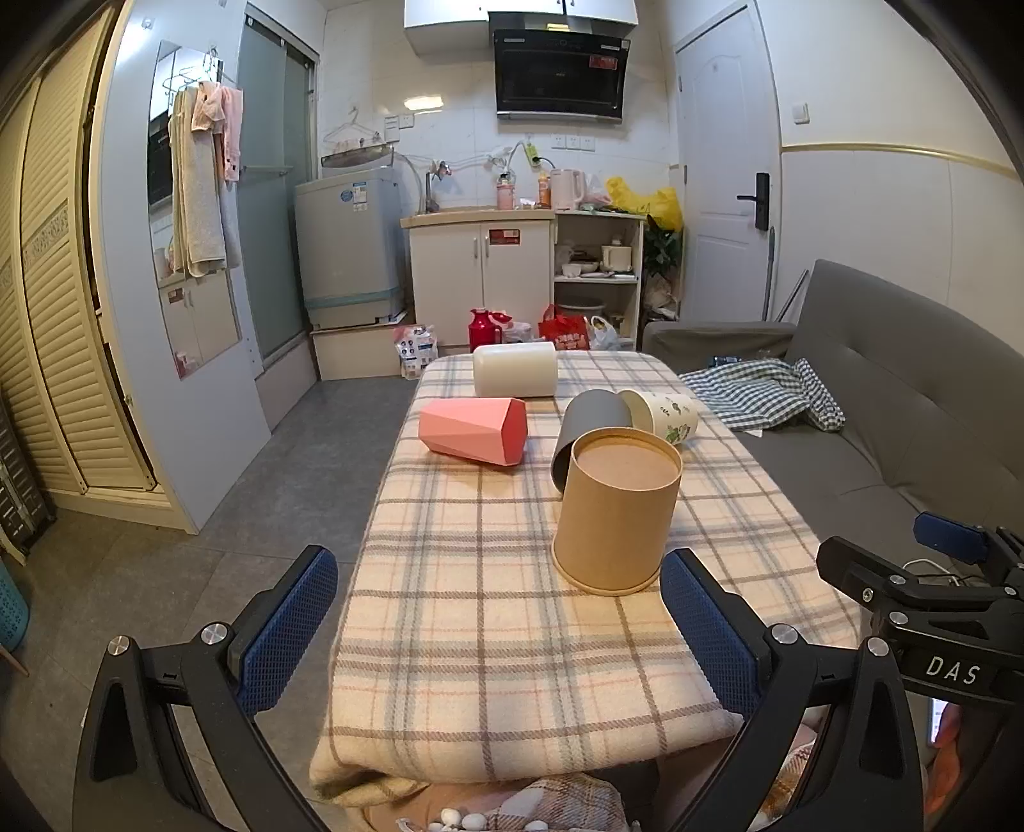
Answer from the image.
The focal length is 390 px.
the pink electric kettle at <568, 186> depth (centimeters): 170.4
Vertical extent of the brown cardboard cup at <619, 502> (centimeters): 8.5
